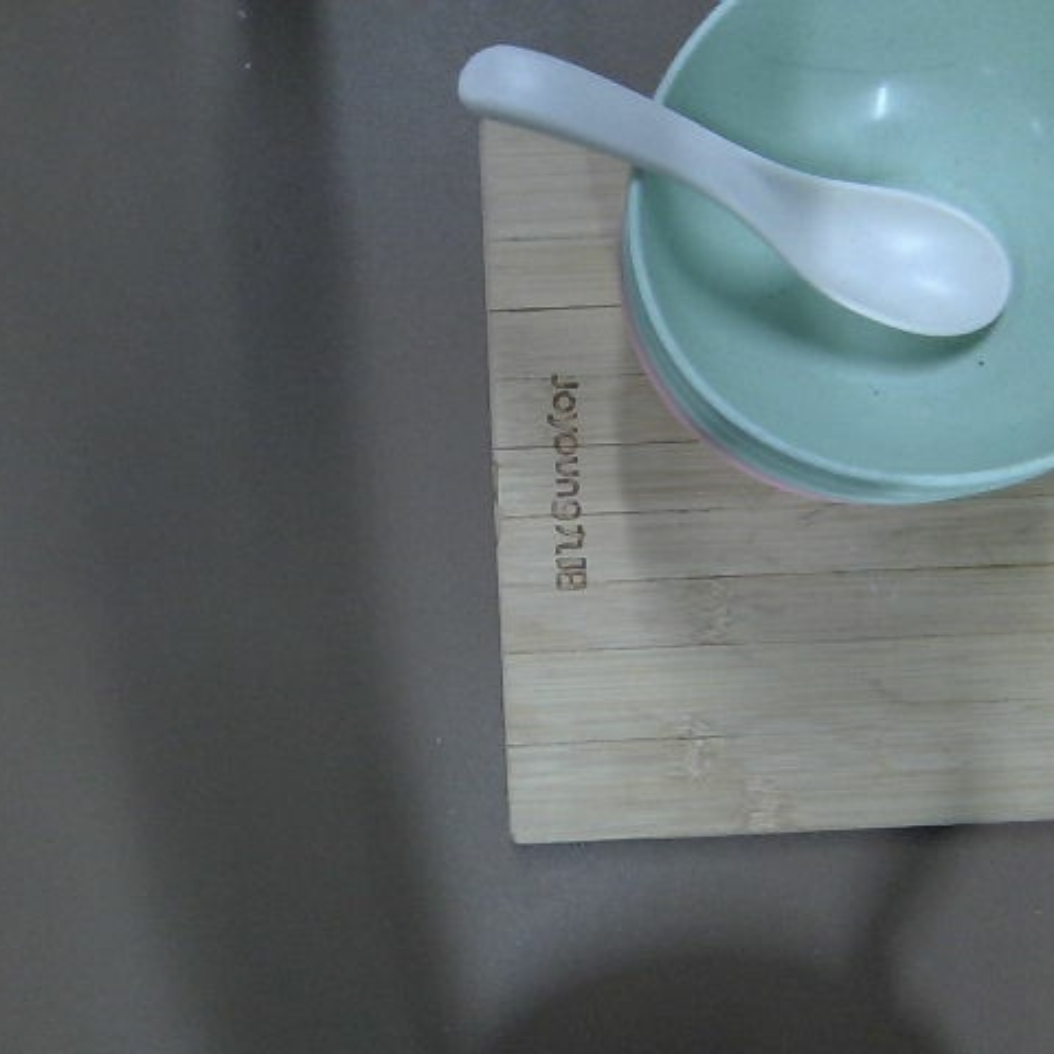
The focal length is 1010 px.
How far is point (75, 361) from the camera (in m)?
0.346
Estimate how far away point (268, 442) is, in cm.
34.6
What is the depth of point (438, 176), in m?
0.342
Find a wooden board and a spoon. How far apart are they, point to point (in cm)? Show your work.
Wooden board: at (752, 657), depth ≈ 34.1 cm
Spoon: at (899, 258), depth ≈ 26.9 cm
Difference in the image plane ≈ 11.8 cm
Depth difference = 34.1 − 26.9 = 7.2 cm
Straight-line distance = √(difference in the image plane² + depth difference²) = √(11.8² + 7.2²) = 13.8 cm
